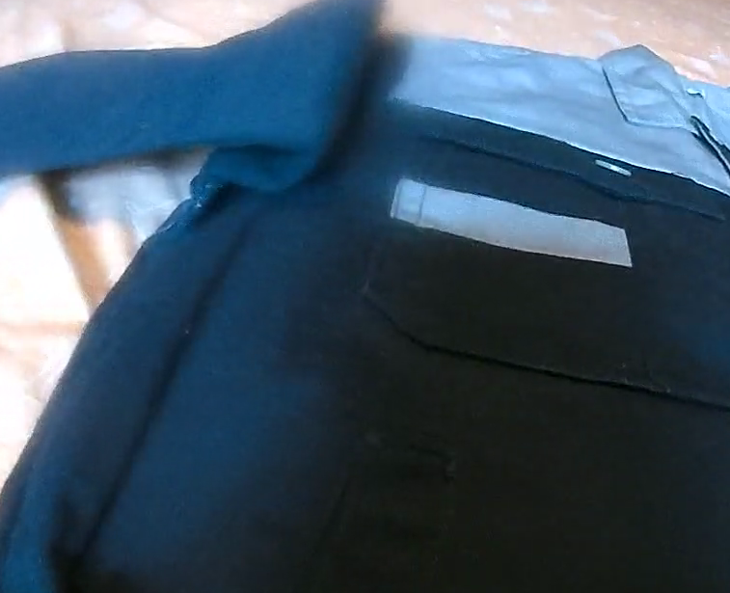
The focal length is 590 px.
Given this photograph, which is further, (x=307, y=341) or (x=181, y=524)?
(x=307, y=341)

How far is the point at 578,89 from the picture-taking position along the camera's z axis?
31.3cm

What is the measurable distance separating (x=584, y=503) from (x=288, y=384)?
73mm

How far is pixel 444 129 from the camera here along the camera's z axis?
24.3cm

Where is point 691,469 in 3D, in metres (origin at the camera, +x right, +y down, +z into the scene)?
(0.082, 0.039, 0.129)

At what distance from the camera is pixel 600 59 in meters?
0.37

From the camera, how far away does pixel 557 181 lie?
0.22 metres

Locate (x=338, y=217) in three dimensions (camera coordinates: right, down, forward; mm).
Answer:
(-8, -25, 189)

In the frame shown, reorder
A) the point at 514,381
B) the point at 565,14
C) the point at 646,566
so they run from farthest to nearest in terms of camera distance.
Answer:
the point at 565,14
the point at 514,381
the point at 646,566

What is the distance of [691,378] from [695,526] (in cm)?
4.9

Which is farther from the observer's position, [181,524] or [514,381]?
[514,381]

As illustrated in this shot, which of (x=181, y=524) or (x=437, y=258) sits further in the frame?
(x=437, y=258)

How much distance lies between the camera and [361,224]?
0.19 meters

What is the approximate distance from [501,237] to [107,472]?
0.14 meters

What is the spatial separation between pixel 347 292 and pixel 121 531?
0.09 meters

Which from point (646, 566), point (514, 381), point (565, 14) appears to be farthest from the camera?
point (565, 14)

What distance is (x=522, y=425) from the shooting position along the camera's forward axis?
0.14m

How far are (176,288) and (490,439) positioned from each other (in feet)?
0.30

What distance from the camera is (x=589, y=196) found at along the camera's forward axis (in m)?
0.22

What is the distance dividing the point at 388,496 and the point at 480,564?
2.4 cm

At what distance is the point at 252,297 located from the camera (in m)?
0.16

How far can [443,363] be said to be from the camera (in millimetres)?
147

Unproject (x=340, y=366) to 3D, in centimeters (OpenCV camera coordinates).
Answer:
(-0.6, 1.7, 14.4)
